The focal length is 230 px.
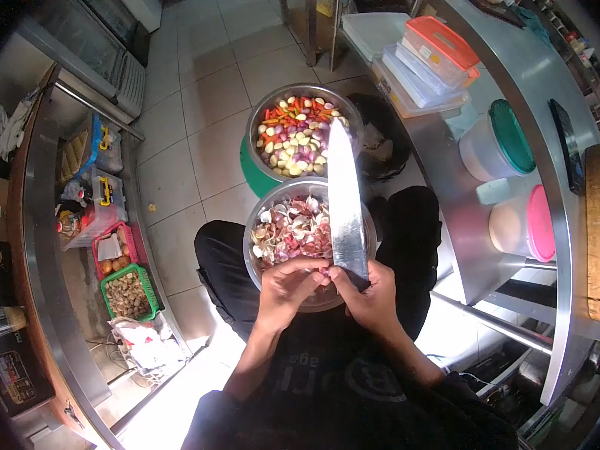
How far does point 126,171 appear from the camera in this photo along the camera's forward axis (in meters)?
1.050

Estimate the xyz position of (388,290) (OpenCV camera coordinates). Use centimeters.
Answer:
(12.9, 9.6, 30.7)

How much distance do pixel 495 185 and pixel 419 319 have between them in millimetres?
683

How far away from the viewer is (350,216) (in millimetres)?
294

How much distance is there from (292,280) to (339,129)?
0.251 metres

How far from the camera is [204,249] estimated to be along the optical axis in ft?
1.892

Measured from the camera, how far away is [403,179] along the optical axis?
114.1cm

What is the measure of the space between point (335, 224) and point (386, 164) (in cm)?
73.4

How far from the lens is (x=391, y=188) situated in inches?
43.99

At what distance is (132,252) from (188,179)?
496 millimetres

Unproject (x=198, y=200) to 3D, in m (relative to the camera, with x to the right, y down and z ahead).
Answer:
(-0.534, -0.129, 1.122)

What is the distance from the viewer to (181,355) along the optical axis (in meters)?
0.831

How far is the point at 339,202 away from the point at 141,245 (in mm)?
1054

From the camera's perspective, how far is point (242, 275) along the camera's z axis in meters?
0.550

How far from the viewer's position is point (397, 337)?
298 mm

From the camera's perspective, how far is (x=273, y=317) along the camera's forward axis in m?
0.332

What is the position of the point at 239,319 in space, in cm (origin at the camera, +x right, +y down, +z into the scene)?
(-14.3, 22.2, 49.3)
